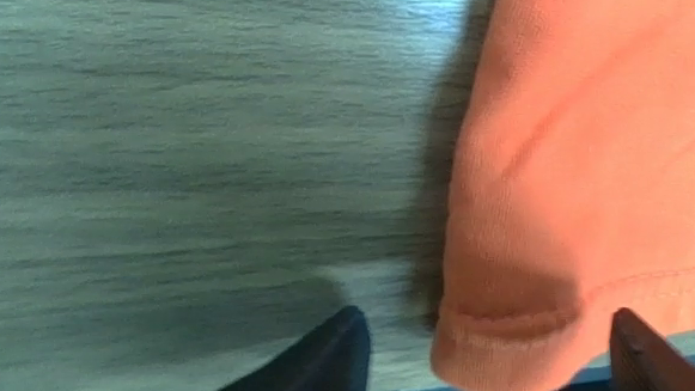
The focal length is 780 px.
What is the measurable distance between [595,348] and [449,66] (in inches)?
3.04

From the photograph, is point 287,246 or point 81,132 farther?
point 287,246

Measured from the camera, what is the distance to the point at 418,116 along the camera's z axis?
5.37 inches

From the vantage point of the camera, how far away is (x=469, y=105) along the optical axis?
0.137 meters

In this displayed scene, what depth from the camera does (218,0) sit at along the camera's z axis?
11.7 cm

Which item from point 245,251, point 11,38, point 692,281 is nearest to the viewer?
point 11,38

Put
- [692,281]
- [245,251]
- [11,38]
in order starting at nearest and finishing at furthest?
[11,38] < [245,251] < [692,281]

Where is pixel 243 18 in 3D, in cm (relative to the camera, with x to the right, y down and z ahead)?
(-1.4, -2.6, 12.0)

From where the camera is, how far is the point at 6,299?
0.137m

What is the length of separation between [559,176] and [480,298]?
0.030 metres

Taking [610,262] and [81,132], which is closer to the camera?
[81,132]

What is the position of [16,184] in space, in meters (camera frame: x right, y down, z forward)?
(-0.047, -0.001, 0.126)

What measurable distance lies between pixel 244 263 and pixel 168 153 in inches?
1.03

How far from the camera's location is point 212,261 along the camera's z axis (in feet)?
0.469

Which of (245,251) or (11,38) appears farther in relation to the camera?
(245,251)

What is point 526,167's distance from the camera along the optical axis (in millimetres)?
139

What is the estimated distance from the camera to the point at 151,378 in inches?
6.09

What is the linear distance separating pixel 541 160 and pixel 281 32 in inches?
2.00

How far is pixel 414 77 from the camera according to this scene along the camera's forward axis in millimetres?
132

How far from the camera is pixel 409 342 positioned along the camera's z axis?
6.62 inches

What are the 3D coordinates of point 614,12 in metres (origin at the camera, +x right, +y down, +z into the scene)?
(0.045, -0.031, 0.128)

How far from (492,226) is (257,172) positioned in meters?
0.043
